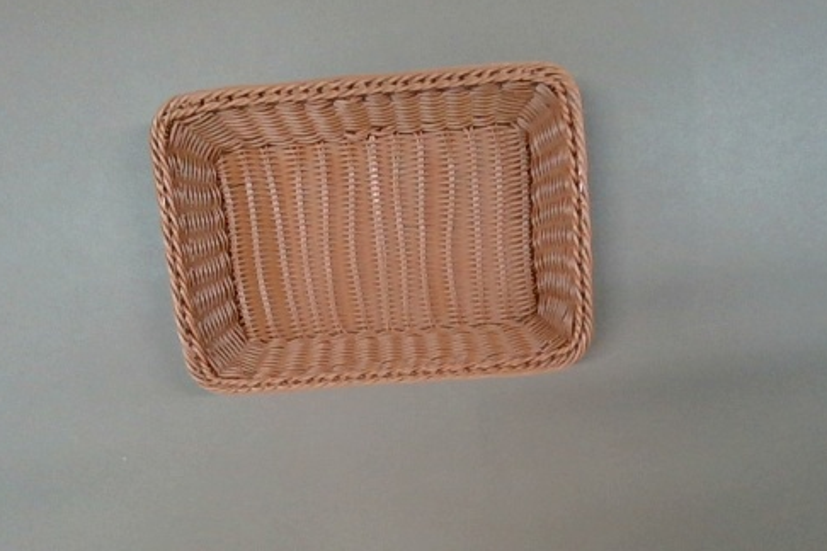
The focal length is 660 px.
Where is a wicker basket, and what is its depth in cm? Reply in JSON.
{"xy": [368, 228], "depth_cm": 58.7}
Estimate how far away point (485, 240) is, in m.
0.585
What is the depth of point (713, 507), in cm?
63.8
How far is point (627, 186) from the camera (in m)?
0.582
